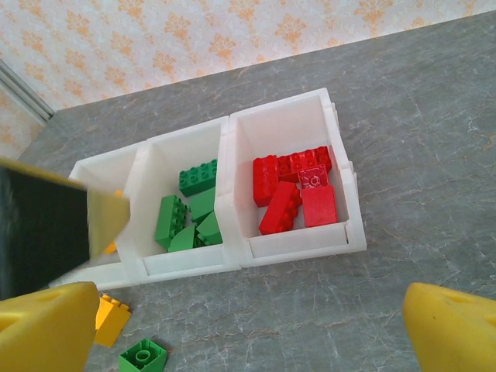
**Question:** Before approaching the orange-yellow brick seen at 112,315, how far must I move horizontally and vertically to be lined up in centimetres? Answer in JSON. Positive means right and up.
**Answer:** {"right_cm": -14.9, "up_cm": -19.5}

**Question:** What is the projected distance from the fingertips to the green brick seen at 197,180 along the approach direction in centimetres? Answer in JSON.
**Answer:** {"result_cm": 29.9}

**Question:** Determine how far the end effector tips are from the red rectangular plastic brick seen at 281,212. Give it in centimetres. Answer in JSON.
**Answer:** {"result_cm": 22.2}

